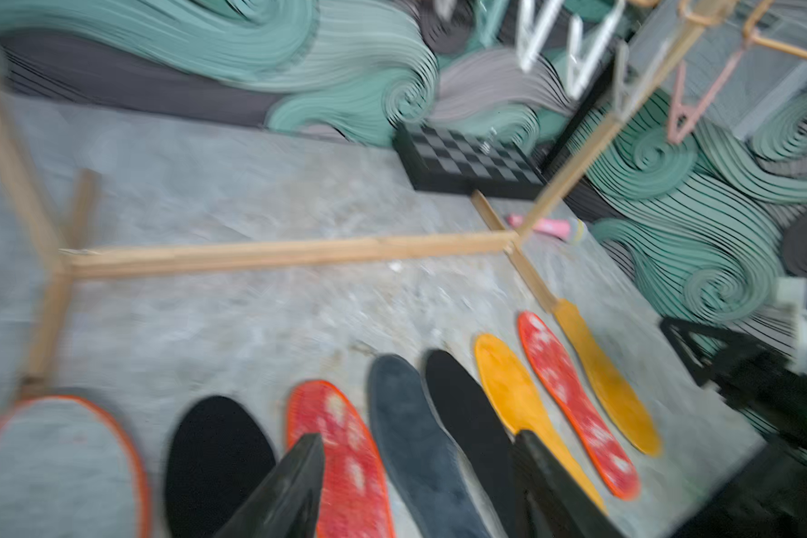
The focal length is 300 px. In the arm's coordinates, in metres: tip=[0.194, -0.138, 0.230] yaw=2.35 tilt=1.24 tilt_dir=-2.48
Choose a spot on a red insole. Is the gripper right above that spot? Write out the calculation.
Red insole: pixel (549, 359)
Spot straight below the gripper: (328, 524)
Gap right in the image ~ 0.280 m
Gap up in the image ~ 0.184 m
Image right, in the arm's axes = (cos(yaw), sin(yaw)) = (cos(2.35), sin(2.35)) = (-0.703, 0.711)
Image up, in the arm's axes = (-sin(yaw), cos(yaw)) = (-0.711, -0.703)
Move = gap right * image right + gap up * image up = 0.280 * (-0.703, 0.711) + 0.184 * (-0.711, -0.703) = (-0.328, 0.070) m
Goal = tip + move = (0.194, -0.138) + (-0.328, 0.070) = (-0.134, -0.068) m
Distance to move = sqrt((-0.328)**2 + 0.070**2) = 0.335 m
Lined up (within 0.02 m)? 0.335 >= 0.02, so no
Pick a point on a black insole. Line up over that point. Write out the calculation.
Black insole: pixel (467, 416)
Spot straight below the gripper: (328, 524)
Gap right in the image ~ 0.138 m
Gap up in the image ~ 0.096 m
Image right, in the arm's axes = (cos(yaw), sin(yaw)) = (cos(2.35), sin(2.35)) = (-0.703, 0.711)
Image up, in the arm's axes = (-sin(yaw), cos(yaw)) = (-0.711, -0.703)
Move = gap right * image right + gap up * image up = 0.138 * (-0.703, 0.711) + 0.096 * (-0.711, -0.703) = (-0.165, 0.031) m
Goal = tip + move = (0.194, -0.138) + (-0.165, 0.031) = (0.029, -0.107) m
Distance to move = sqrt((-0.165)**2 + 0.031**2) = 0.168 m
Lined up before the move (within 0.02 m)? 0.168 >= 0.02, so no
